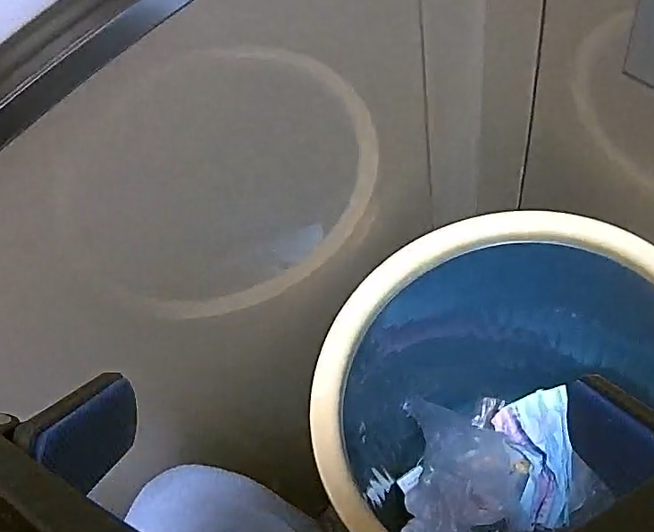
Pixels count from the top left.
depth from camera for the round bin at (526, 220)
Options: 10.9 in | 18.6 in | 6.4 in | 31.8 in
18.6 in
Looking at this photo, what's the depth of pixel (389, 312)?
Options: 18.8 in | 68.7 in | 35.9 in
18.8 in
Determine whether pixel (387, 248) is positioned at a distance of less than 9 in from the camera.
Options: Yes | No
No
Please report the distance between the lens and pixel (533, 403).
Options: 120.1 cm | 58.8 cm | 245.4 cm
58.8 cm
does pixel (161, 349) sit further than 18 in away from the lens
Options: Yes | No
No
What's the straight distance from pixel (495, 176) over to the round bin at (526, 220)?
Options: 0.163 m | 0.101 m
0.101 m
